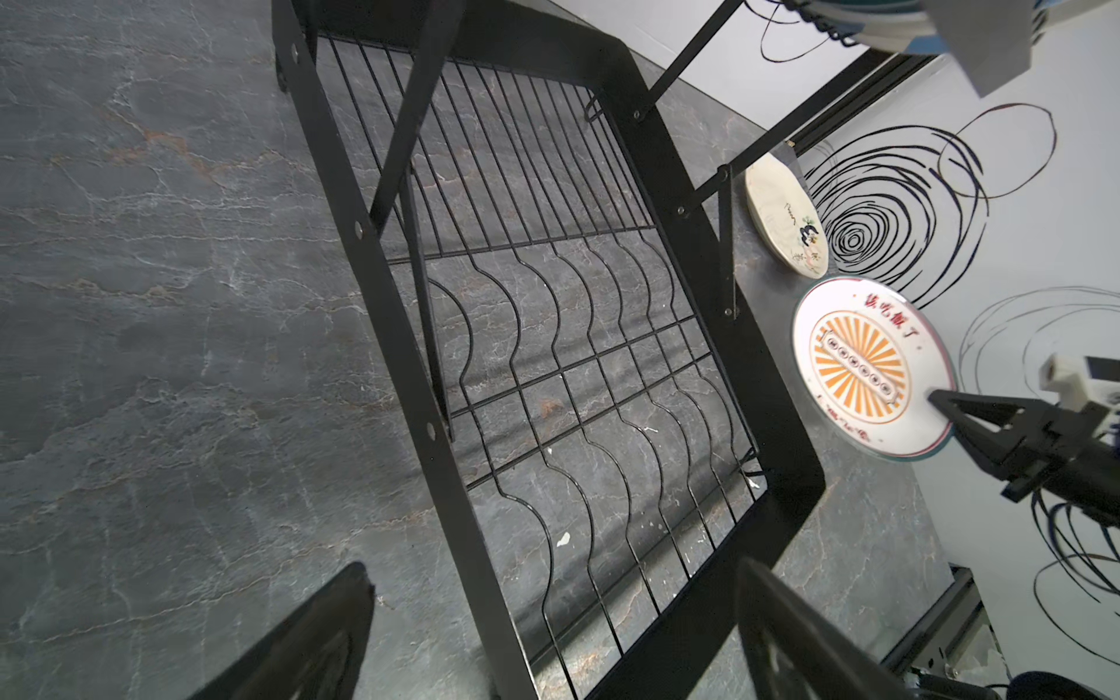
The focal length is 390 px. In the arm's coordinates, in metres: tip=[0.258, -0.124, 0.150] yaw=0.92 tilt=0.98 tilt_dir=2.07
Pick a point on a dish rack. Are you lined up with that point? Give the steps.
Dish rack: pixel (620, 465)
Where the gripper would land if lowered straight down: (409, 554)
Offset right in the picture ≈ 0.143 m
Offset up in the picture ≈ 0.051 m
Picture right, in the arm's axes = (cos(yaw), sin(yaw)) = (cos(0.92), sin(0.92)) = (0.606, 0.796)
Picture up, in the arm's axes = (-sin(yaw), cos(yaw)) = (-0.796, 0.606)
Move = offset right × picture right + offset up × picture up = 0.143 × (0.606, 0.796) + 0.051 × (-0.796, 0.606) = (0.046, 0.145) m
Goal = tip + move = (0.258, -0.124) + (0.046, 0.145) = (0.304, 0.021) m
Length of the move = √(0.046² + 0.145²) = 0.152 m
Lined up (within 0.02 m)? 0.152 ≥ 0.02, so no
